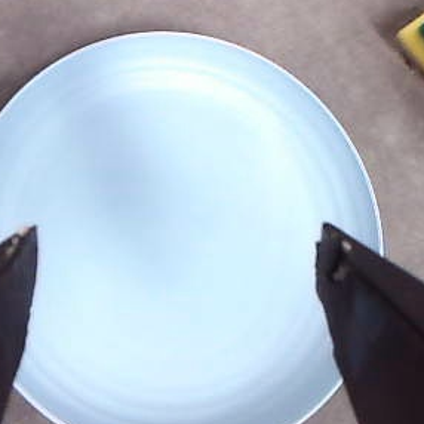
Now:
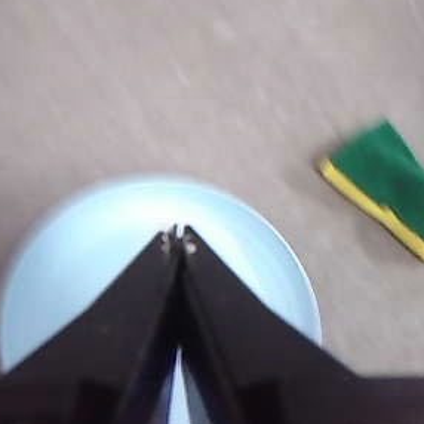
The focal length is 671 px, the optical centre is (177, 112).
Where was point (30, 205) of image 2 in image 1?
[2, 39]
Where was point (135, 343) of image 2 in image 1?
on the gripper
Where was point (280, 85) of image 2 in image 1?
out of view
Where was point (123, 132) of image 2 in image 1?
out of view
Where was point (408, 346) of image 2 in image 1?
out of view
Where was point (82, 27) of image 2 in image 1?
out of view
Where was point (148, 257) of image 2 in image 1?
on the gripper
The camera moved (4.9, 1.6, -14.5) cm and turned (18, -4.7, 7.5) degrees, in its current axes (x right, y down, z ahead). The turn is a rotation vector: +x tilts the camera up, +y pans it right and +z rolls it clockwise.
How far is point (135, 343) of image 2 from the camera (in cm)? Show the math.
Match in image 1: it moves with the camera, so can't triangulate
Depth ≈ 8.6 cm
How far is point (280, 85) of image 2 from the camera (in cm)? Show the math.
Match in image 1: out of view, so can't triangulate
Depth ≈ 59.8 cm
